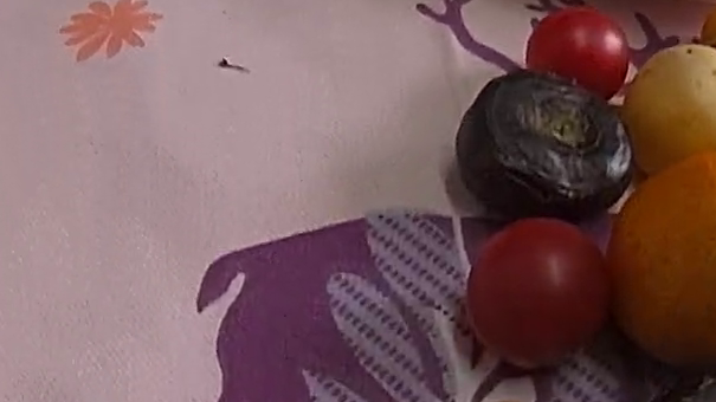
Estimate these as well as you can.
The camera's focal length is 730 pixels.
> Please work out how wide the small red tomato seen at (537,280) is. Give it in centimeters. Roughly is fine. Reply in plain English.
The estimated width of the small red tomato seen at (537,280) is 3 cm.
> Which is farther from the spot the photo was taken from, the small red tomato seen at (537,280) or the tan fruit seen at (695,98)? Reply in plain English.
Of the small red tomato seen at (537,280) and the tan fruit seen at (695,98), the more distant from the viewpoint is the tan fruit.
